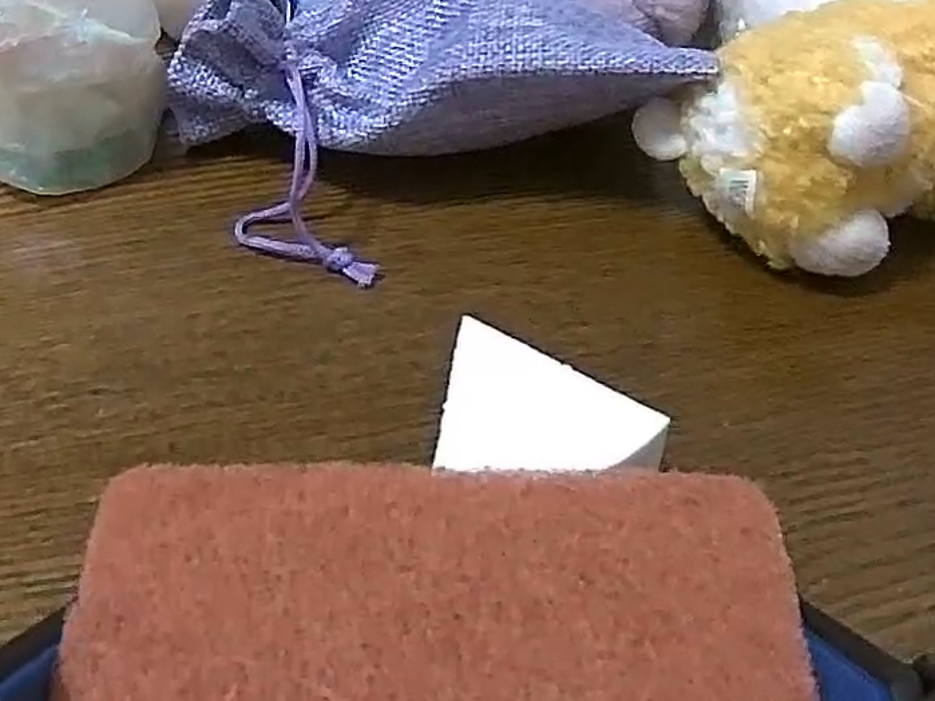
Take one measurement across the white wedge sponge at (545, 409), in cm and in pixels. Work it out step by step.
Real size ≈ 3.8 cm
Opposite edges: (446, 390), (668, 434)
Size in the image = √((668 - 446)² + (434 - 390)²) = 226 px
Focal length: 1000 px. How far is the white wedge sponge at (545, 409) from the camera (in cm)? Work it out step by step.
Depth = focal length · real size / size in the image = 1000 · 3.8 / 226 = 16.8 cm
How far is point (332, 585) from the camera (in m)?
0.122
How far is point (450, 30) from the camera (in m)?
0.225
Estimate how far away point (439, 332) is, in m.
0.209
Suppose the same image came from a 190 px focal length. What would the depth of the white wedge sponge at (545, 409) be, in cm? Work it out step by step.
Depth = focal length · real size / size in the image = 190 · 3.8 / 226 = 3.2 cm
